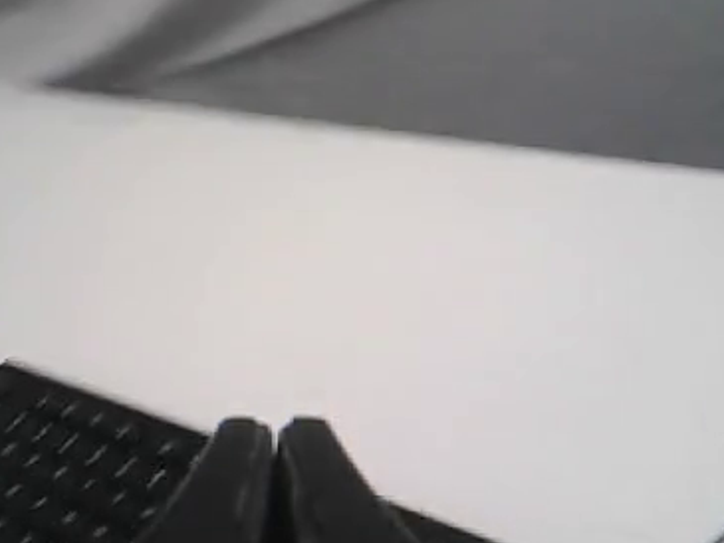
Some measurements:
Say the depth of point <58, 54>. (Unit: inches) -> 55.6 in
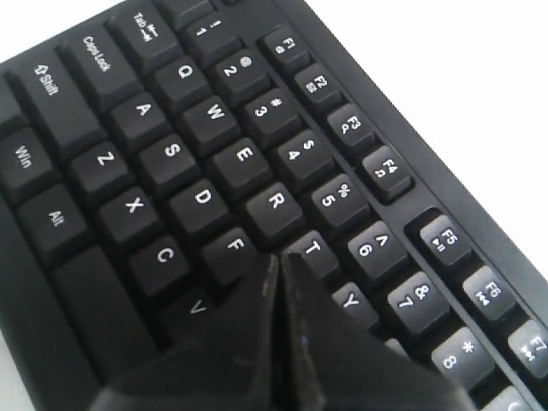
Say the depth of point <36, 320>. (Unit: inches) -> 4.9 in
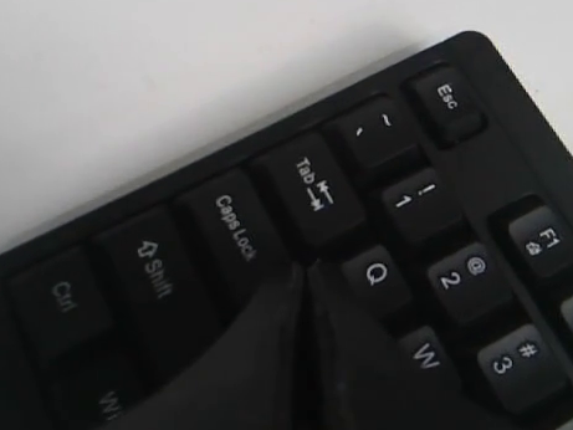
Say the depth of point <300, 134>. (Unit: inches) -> 5.5 in
